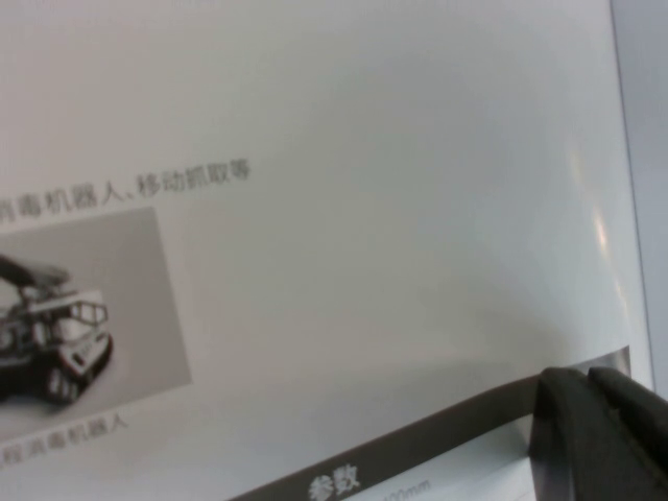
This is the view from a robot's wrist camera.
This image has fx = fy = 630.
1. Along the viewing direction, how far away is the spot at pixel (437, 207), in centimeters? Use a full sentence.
The spot at pixel (437, 207) appears at a camera distance of 12.6 cm.
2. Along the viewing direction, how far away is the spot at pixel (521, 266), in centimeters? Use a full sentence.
The spot at pixel (521, 266) appears at a camera distance of 13.7 cm.
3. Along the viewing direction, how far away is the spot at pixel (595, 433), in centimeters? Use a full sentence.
The spot at pixel (595, 433) appears at a camera distance of 8.7 cm.
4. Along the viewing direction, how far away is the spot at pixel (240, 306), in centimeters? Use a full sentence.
The spot at pixel (240, 306) appears at a camera distance of 10.3 cm.
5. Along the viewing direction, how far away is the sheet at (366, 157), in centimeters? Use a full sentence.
The sheet at (366, 157) appears at a camera distance of 11.7 cm.
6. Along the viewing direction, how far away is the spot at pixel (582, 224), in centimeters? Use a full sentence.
The spot at pixel (582, 224) appears at a camera distance of 14.6 cm.
